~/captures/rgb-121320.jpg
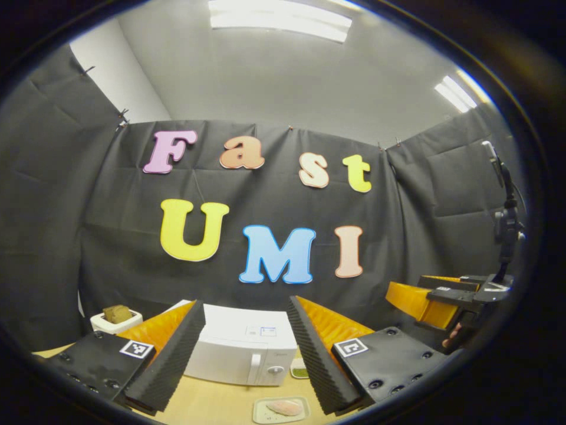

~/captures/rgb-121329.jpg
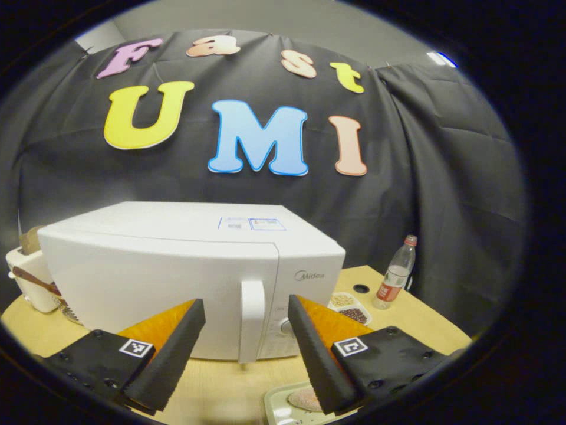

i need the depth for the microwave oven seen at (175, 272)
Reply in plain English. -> Roughly 15.3 cm.
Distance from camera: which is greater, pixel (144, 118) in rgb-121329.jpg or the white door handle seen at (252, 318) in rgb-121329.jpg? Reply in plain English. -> Pixel (144, 118) in rgb-121329.jpg is more distant.
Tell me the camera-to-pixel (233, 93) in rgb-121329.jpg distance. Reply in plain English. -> It's about 54.4 cm away.
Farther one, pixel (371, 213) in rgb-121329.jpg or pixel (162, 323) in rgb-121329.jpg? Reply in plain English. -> The more distant is pixel (371, 213) in rgb-121329.jpg.
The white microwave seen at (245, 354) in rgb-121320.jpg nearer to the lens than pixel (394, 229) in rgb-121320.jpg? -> Yep.
